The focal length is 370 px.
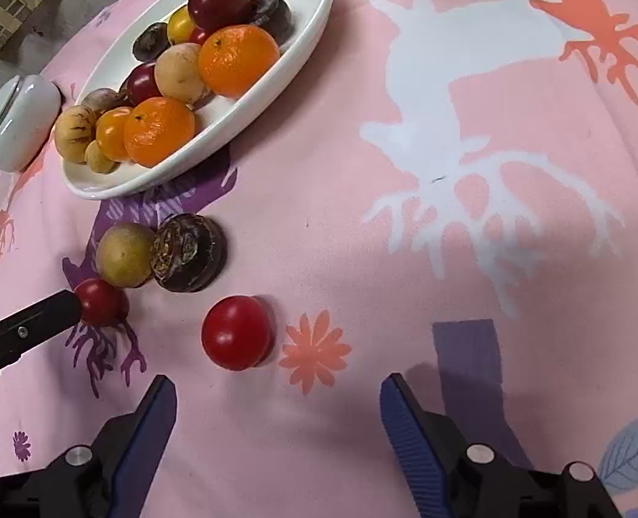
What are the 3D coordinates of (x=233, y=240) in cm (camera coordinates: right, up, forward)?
(-4.3, 1.0, 18.5)

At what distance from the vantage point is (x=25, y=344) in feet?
0.426

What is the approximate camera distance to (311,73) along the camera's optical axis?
199 mm

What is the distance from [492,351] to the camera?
0.121 metres

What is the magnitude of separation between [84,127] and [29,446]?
0.269m

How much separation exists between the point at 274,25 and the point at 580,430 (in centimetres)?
25.6

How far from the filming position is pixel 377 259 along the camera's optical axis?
0.495 ft

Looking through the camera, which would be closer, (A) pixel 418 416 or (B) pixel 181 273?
(A) pixel 418 416

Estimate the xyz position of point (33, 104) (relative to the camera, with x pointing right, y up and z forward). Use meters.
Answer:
(-0.342, 0.201, 0.331)

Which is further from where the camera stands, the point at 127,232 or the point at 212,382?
the point at 127,232

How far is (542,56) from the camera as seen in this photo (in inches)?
5.45

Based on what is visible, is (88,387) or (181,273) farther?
(88,387)

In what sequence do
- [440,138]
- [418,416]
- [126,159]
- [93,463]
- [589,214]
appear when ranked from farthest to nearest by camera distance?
[126,159]
[440,138]
[589,214]
[418,416]
[93,463]

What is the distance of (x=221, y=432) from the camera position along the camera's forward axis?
0.155 meters

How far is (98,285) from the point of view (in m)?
0.192

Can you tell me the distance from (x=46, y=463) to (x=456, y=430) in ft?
0.973

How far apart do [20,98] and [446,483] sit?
0.527 metres

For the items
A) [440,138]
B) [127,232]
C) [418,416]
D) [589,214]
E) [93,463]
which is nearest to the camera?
[93,463]

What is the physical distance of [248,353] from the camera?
146mm

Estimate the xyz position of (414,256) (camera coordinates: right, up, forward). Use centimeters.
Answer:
(3.8, 0.1, 14.4)

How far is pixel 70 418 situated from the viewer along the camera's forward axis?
0.660 feet

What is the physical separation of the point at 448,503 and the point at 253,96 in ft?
0.570

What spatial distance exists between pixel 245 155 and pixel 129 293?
108mm
